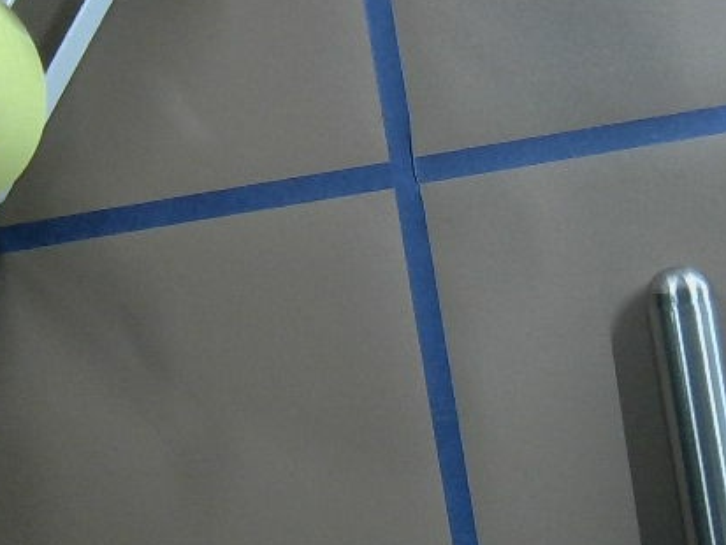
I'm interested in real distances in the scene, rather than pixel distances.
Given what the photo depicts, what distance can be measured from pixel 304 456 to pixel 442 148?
127 mm

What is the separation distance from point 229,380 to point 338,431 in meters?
0.046

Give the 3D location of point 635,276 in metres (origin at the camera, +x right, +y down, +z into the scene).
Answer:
(0.101, 0.001, 0.298)

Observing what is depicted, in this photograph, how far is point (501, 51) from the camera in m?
0.303

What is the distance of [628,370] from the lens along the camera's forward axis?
0.298m

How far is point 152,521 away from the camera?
315 mm

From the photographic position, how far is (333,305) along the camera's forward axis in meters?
0.309

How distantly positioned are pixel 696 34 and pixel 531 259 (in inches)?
3.98

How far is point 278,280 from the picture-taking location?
311 mm

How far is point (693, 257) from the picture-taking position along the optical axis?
296mm

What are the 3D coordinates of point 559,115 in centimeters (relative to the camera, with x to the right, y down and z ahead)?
(7.2, -5.8, 30.1)

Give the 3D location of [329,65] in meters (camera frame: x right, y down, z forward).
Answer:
(-0.012, -0.076, 0.310)

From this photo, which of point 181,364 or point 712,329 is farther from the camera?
point 181,364

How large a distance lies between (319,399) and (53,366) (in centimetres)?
10.2

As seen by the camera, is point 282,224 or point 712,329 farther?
point 282,224

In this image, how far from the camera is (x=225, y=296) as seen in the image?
313mm

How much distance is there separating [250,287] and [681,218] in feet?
0.532

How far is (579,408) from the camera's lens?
29.9 centimetres

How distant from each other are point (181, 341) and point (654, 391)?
0.587 feet

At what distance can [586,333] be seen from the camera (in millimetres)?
299
